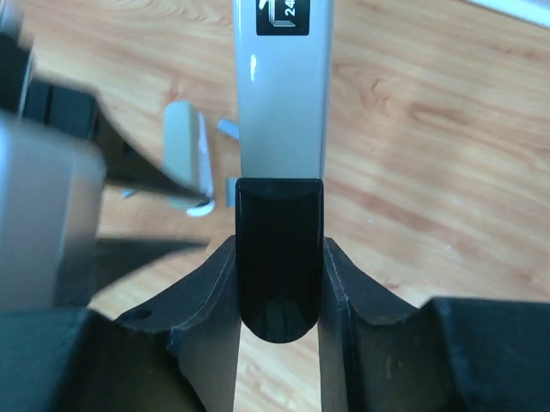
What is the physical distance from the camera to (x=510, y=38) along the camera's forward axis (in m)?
0.324

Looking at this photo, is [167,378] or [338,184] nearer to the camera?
[167,378]

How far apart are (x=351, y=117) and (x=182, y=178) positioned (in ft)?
0.541

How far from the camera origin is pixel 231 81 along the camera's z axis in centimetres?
37.5

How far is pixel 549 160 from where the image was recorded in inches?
12.00

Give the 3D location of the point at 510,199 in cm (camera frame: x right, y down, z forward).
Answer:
(19.9, -0.5, 30.8)

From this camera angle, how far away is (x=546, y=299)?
293 mm

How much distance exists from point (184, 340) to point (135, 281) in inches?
13.11

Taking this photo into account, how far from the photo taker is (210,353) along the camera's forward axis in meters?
0.086

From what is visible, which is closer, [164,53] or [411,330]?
[411,330]

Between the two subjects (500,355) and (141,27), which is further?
(141,27)

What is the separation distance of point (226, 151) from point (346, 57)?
0.148 m

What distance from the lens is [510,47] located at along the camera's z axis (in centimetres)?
32.3

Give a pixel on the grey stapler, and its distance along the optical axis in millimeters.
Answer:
(279, 103), 112 millimeters

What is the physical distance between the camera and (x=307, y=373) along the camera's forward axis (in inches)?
12.75

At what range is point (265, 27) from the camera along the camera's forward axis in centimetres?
10.6

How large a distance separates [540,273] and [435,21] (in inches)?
9.49

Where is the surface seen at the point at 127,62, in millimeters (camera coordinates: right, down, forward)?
(-162, -159, 405)
